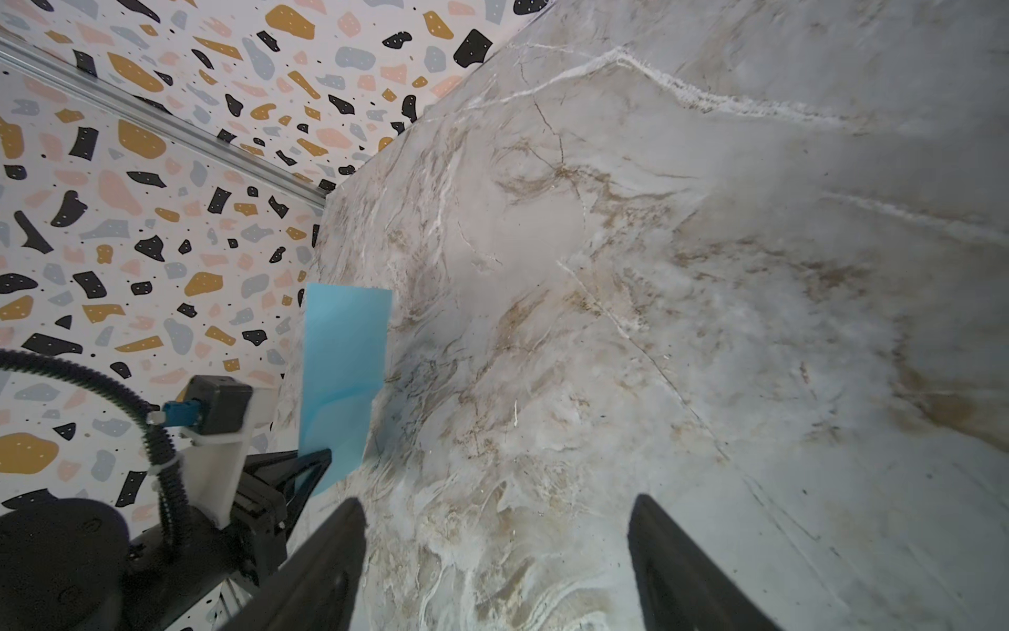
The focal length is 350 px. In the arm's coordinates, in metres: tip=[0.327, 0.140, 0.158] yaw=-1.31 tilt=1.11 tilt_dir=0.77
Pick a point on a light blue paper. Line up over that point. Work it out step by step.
Light blue paper: at (345, 410)
Going straight down, the gripper lands at: (679, 499)
Error right in the image ≈ -0.280 m
Error up in the image ≈ 0.071 m
Image right, in the arm's axes = (cos(yaw), sin(yaw)) = (cos(-1.31), sin(-1.31)) = (0.258, -0.966)
Image up, in the arm's axes = (-sin(yaw), cos(yaw)) = (0.966, 0.258)
Move = error right × image right + error up × image up = -0.280 × (0.258, -0.966) + 0.071 × (0.966, 0.258) = (-0.004, 0.289) m
Target = tip + move = (0.327, 0.140) + (-0.004, 0.289) = (0.323, 0.429) m
Distance to move = √((-0.004)² + 0.289²) = 0.289 m
Lined up already (within 0.02 m)? 0.289 ≥ 0.02, so no
